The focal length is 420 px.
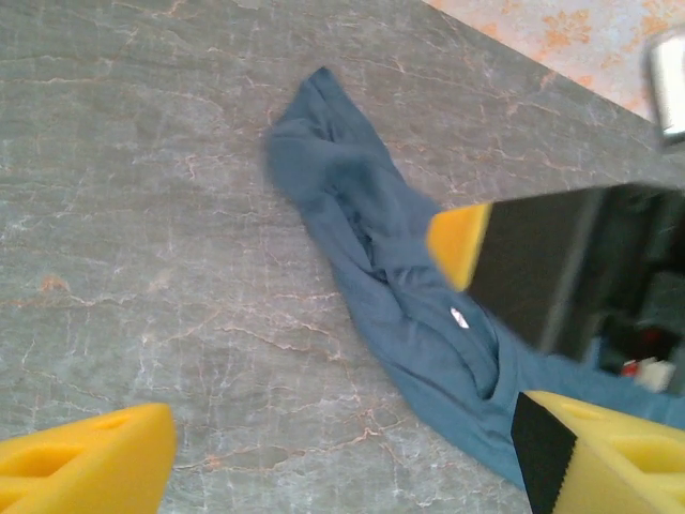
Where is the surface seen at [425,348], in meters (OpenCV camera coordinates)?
(0.077, 0.079, 0.370)

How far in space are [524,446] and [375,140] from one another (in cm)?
35.9

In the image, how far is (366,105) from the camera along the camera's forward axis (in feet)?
1.395

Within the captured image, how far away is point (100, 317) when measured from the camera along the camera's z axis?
0.317 m

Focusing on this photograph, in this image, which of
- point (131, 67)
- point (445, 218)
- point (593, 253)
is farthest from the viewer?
point (131, 67)

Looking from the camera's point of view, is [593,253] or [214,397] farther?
[214,397]

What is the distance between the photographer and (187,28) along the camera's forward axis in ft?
1.289

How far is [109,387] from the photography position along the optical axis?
308 millimetres

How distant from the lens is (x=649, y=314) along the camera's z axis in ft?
0.414

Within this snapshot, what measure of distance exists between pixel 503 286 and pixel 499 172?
337 mm

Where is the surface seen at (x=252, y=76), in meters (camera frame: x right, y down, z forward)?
(-0.081, -0.173, 0.399)

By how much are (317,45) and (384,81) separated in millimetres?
78

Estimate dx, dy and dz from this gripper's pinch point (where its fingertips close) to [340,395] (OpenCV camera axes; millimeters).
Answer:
(2, 80, 257)

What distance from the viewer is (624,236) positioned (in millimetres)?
134

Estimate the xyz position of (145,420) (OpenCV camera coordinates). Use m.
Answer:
(-0.038, 0.032, 0.082)

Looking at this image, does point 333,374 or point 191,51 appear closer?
point 333,374

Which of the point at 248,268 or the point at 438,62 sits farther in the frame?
the point at 438,62

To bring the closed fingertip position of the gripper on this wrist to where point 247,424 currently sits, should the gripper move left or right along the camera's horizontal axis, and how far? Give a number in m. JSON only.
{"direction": "left", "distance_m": 0.071}

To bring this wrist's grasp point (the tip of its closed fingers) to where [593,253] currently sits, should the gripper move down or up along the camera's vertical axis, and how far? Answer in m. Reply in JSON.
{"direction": "up", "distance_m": 0.036}

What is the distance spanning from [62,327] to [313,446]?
0.211m

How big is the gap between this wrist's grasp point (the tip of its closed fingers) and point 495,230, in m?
0.090

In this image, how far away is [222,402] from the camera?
32.6cm

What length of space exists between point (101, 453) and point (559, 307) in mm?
134

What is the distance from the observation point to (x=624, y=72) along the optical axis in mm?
501

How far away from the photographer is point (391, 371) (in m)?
0.364

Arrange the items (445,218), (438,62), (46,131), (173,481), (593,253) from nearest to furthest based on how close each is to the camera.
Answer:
(593,253), (445,218), (173,481), (46,131), (438,62)

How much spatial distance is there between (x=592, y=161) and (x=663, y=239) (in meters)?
0.430
